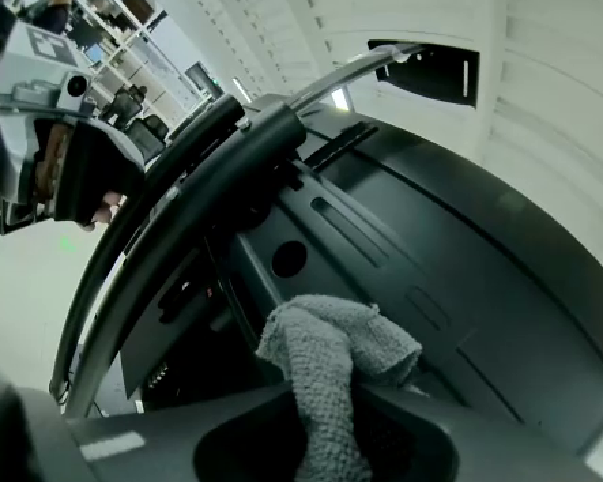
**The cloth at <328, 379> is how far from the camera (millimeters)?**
74 mm from the camera.

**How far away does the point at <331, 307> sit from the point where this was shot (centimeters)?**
9.9 cm.

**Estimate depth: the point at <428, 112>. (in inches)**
The camera is 57.6 in from the point at <428, 112>.

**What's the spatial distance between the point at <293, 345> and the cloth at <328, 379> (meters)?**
That's roughly 0.023 m.

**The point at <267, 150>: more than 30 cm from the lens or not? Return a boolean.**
False

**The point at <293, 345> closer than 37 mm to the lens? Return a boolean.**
False

